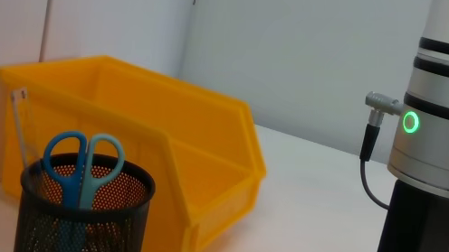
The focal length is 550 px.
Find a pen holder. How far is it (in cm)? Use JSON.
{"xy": [84, 231], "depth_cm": 31.9}
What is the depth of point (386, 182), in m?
0.74
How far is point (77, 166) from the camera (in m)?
0.37
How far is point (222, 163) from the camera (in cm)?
53.9
